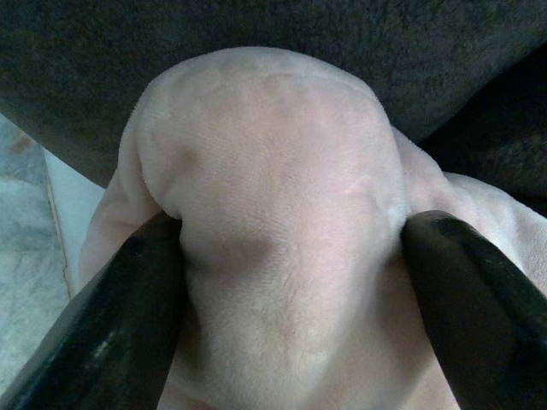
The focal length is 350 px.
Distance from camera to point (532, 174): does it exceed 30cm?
No.
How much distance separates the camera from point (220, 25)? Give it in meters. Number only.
0.094
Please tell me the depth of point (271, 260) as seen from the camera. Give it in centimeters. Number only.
6.5
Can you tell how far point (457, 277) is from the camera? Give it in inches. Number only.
2.8
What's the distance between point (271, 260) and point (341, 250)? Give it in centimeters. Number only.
1.5
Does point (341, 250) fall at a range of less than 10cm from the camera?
Yes.
